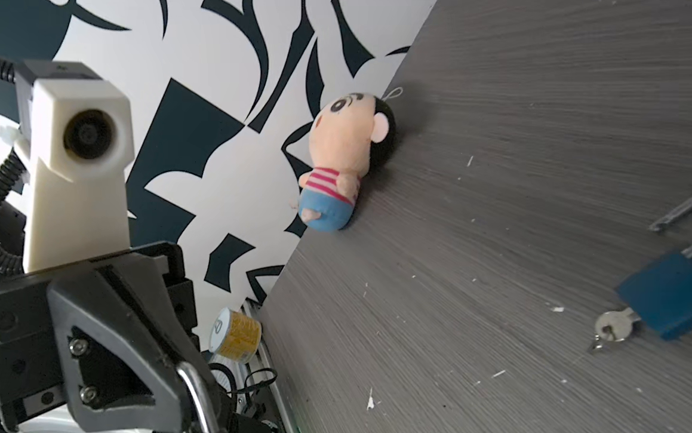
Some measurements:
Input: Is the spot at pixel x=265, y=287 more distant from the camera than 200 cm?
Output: No.
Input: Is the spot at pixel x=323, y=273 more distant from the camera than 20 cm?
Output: Yes.
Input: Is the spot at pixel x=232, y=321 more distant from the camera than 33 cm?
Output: Yes.
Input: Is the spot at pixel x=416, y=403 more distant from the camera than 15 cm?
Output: Yes.
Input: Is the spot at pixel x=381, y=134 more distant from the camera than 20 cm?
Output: Yes.
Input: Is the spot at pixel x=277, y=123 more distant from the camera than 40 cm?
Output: Yes.
